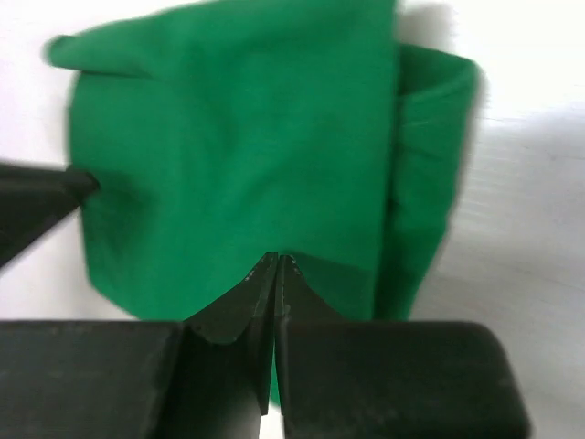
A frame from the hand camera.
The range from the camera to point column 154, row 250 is 0.254 meters.
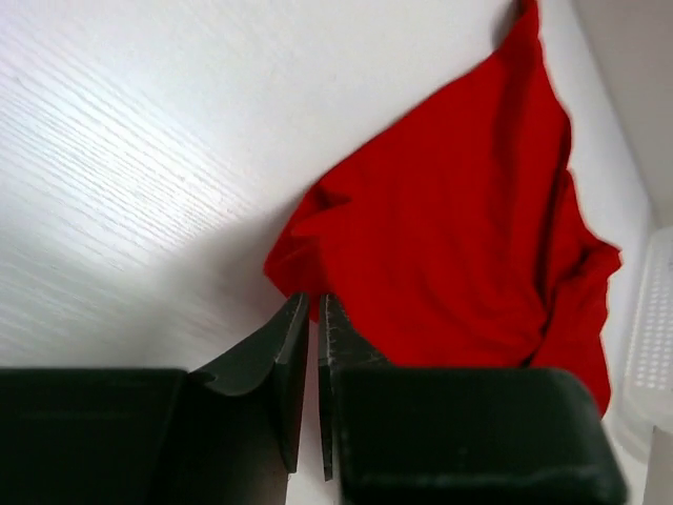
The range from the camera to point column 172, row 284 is 0.183 meters.
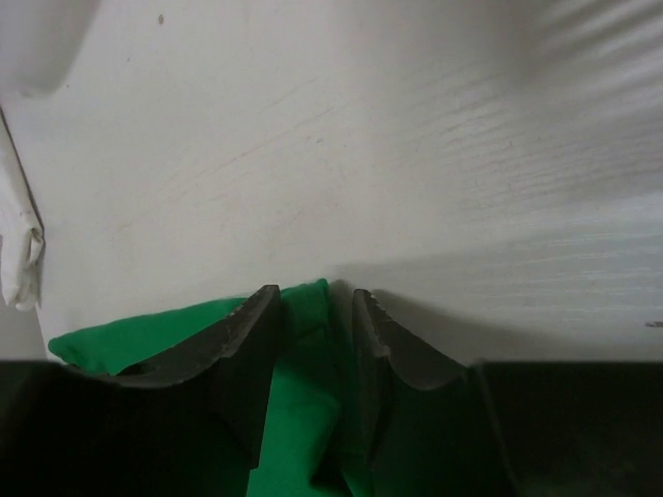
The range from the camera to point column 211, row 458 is 0.074 meters.
